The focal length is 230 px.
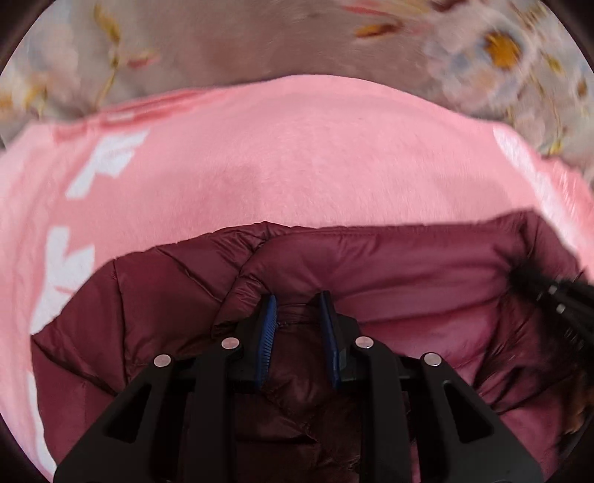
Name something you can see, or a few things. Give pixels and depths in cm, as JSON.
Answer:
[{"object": "quilted puffer jacket", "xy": [408, 268], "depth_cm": 11.4}, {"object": "pink blanket", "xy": [297, 149], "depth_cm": 15.9}]

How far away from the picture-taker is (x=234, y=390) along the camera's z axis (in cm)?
6.4

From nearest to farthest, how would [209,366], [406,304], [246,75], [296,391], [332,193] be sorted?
[209,366] < [296,391] < [406,304] < [332,193] < [246,75]

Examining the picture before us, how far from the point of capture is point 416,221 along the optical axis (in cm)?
14.1

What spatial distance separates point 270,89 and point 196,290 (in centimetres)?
20.9

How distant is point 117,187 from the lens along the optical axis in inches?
5.97

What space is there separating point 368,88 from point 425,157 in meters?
0.12

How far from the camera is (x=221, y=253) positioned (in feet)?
0.41

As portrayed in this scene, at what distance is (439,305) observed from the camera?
108 mm

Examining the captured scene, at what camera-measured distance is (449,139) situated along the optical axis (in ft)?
0.60

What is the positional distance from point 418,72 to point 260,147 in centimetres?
23.5

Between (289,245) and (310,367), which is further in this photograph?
(289,245)

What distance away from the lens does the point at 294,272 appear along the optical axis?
4.58 inches

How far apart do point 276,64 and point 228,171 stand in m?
0.15

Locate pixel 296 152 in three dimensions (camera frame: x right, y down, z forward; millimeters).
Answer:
(0, -65, 158)

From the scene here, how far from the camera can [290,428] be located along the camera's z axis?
7.6cm

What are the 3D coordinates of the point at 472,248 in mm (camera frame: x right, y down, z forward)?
(114, 5, 116)

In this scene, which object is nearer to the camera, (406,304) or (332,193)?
(406,304)
